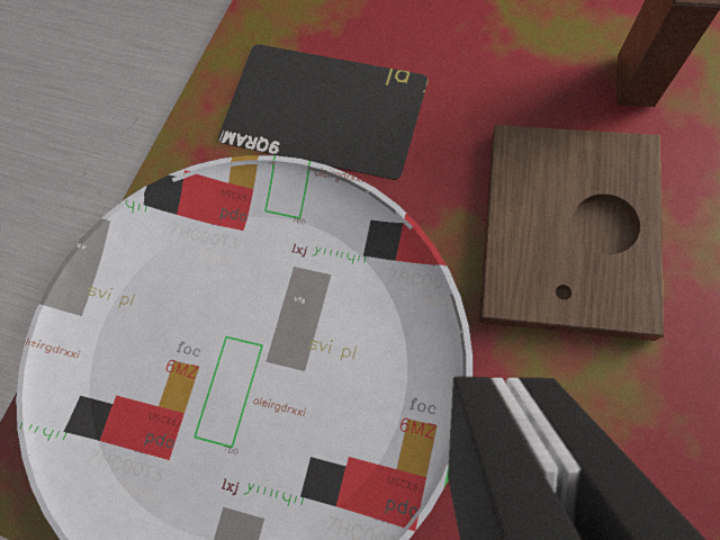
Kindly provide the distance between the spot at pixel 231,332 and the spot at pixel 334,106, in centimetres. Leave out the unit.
11.2
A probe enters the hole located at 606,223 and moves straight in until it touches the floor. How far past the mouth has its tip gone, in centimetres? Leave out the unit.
0.6
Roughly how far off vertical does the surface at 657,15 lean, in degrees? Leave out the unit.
0
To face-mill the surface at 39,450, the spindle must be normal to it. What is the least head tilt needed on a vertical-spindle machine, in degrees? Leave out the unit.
31
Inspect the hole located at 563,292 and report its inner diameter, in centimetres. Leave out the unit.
0.6
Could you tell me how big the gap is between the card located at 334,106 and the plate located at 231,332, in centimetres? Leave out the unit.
1.3
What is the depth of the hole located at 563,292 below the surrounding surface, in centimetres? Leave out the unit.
0.4
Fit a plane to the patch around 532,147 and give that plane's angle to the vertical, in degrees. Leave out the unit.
90
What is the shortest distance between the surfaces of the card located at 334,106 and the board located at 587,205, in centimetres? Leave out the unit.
3.4
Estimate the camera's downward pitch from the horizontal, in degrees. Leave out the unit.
72
